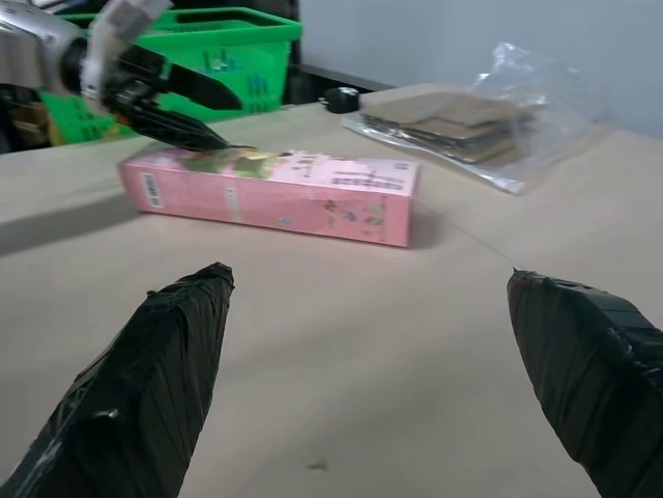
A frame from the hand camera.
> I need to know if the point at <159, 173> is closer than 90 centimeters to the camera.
Yes.
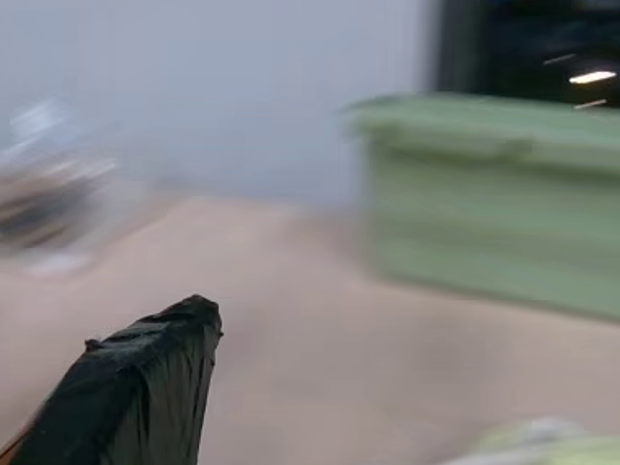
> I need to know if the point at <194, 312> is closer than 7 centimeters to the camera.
No.
